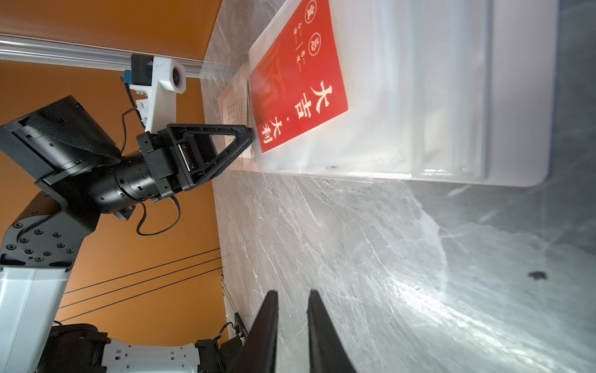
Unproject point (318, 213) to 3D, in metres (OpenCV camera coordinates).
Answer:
(0.028, 0.030, 0.213)

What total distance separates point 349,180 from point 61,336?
502mm

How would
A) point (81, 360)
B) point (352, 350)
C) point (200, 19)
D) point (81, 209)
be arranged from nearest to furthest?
point (352, 350) → point (81, 209) → point (81, 360) → point (200, 19)

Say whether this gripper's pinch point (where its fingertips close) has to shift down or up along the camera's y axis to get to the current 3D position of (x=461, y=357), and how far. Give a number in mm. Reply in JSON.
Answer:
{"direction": "down", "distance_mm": 39}

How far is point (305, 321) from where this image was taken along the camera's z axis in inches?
10.44

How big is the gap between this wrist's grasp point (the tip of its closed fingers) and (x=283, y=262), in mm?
215

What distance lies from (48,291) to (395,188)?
39.2 centimetres

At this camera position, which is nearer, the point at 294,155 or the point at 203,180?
the point at 294,155

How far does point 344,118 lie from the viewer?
14.9cm

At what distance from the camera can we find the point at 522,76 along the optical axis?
0.08 metres

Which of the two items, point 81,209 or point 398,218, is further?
point 81,209

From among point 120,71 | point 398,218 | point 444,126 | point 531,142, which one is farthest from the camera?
point 120,71

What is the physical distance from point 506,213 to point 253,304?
1.594ft

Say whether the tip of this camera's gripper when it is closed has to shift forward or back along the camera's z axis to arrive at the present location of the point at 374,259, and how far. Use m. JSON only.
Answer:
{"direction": "forward", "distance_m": 0.063}

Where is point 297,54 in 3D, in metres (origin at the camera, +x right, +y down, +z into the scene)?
(0.005, -0.104, 0.183)

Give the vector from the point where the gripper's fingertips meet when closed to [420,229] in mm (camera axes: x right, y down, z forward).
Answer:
(77, -24, 31)

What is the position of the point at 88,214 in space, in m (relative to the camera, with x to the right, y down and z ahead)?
(-0.233, 0.035, 0.239)

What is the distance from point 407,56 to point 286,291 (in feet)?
0.97

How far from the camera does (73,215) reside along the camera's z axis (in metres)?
0.22

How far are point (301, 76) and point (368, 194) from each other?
0.11 m

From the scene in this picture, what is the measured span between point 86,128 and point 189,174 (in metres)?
0.11

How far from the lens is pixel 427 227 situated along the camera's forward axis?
122 mm

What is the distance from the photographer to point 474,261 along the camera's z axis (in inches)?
4.11

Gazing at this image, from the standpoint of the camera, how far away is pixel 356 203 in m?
0.17

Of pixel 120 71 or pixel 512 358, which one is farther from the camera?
pixel 120 71

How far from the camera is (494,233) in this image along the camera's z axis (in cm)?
9.7

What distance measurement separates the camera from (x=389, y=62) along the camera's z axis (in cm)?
11.9
